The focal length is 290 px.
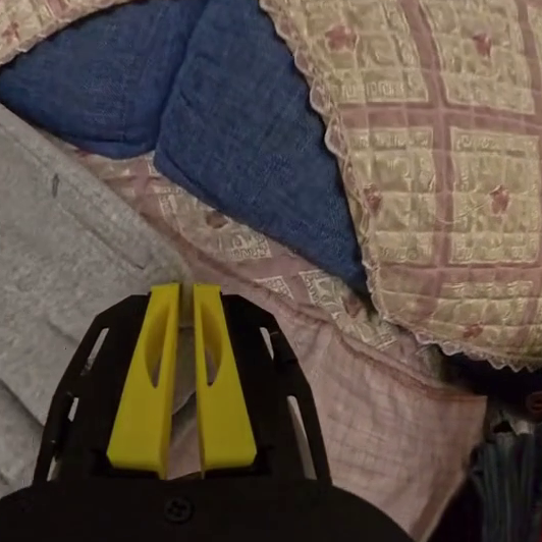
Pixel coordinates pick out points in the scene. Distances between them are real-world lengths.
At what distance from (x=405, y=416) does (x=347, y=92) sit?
437 millimetres

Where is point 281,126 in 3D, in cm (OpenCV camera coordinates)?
(1.8, -16.3, 30.8)

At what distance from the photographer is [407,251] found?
33.7 cm

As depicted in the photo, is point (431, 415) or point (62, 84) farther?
point (431, 415)

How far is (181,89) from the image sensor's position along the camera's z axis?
1.150 ft

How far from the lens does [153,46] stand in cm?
31.4

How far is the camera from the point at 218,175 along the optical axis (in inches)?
14.67

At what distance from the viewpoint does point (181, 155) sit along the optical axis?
0.39 metres

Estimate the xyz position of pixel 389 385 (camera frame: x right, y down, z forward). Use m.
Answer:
(0.188, 0.167, 0.406)

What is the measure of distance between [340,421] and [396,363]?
0.16 meters

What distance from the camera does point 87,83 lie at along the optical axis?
0.31 m

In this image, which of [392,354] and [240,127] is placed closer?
[240,127]

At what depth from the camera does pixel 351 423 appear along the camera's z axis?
1.119ft

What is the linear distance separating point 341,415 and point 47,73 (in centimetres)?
64.1

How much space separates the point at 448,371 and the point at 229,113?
0.57 meters

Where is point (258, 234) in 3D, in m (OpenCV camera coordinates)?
(-0.019, -0.057, 0.452)

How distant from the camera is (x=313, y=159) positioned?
1.030ft

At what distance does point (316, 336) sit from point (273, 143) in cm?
23.9

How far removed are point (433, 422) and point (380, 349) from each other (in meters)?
0.16

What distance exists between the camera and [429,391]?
441 mm
